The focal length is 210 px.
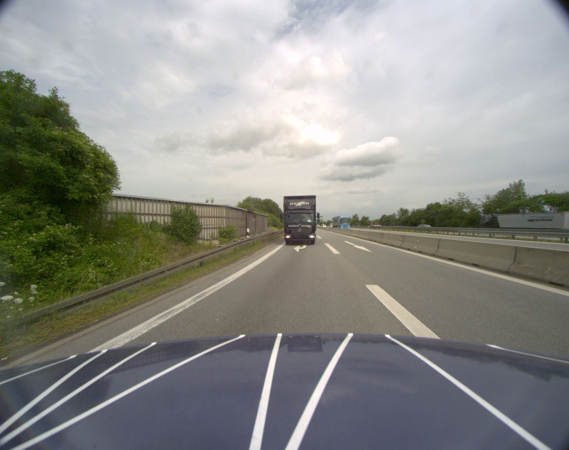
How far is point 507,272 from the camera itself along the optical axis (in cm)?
623

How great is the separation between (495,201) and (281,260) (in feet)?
218

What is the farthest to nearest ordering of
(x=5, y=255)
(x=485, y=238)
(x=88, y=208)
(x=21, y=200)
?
(x=485, y=238) → (x=88, y=208) → (x=21, y=200) → (x=5, y=255)

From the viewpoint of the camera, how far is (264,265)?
341 inches

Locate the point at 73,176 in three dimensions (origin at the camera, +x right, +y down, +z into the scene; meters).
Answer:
(-6.39, -1.45, 6.22)

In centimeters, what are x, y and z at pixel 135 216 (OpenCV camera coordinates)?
(-763, -43, 1052)

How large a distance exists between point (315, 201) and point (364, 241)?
19.9ft

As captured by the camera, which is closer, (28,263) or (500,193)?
(28,263)

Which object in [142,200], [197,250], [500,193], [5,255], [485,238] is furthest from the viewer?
[500,193]

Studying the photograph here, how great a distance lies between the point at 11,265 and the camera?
5064 millimetres

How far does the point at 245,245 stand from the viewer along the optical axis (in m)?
11.9

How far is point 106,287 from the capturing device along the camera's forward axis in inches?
245

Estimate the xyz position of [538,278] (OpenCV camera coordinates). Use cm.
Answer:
(645, 137, 547)

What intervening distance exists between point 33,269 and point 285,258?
834 cm

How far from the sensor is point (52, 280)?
581cm

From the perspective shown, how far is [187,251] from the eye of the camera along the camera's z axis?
11.5m

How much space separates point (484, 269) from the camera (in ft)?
22.8

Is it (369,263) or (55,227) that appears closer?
(55,227)

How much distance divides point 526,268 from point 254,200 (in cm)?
5269

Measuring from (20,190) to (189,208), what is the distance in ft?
22.6

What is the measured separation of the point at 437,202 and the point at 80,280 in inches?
3768

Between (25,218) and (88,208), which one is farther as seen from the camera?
(88,208)

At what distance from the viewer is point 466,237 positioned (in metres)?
22.7
